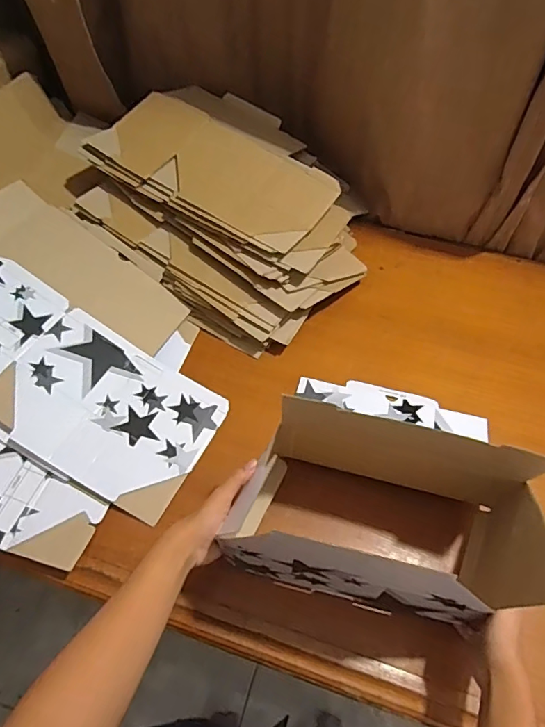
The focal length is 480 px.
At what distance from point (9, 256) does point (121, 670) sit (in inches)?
22.97

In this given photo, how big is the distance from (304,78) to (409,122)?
0.830 ft

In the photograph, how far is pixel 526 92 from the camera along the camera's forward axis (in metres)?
0.665

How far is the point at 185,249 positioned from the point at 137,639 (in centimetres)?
56.4

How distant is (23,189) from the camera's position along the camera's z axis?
755 mm

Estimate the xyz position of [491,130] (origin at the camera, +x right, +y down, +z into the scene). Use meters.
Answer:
(0.326, -0.348, 0.716)

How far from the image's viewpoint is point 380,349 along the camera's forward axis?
798 millimetres

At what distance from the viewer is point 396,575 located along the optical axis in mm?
466

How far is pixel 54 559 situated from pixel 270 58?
90.4cm

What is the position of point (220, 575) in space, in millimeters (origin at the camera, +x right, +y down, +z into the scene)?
(-67, 272, 617)

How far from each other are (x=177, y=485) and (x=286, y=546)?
20.2 cm

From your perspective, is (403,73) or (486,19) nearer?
(486,19)

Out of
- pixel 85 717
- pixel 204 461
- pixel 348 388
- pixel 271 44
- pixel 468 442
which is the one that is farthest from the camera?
pixel 271 44

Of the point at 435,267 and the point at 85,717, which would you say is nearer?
the point at 85,717

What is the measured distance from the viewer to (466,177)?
0.794m

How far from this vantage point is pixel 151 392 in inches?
27.08

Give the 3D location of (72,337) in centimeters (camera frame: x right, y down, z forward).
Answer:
(-28.6, -3.7, 68.8)

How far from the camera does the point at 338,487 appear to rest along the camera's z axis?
65.2cm

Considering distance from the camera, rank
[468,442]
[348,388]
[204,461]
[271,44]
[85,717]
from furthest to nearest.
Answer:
[271,44] > [348,388] > [204,461] > [468,442] > [85,717]

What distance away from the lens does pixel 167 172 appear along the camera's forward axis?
2.577 ft

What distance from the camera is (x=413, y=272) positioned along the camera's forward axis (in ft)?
2.886

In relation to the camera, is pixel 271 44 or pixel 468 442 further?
pixel 271 44

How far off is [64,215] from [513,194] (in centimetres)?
73.2
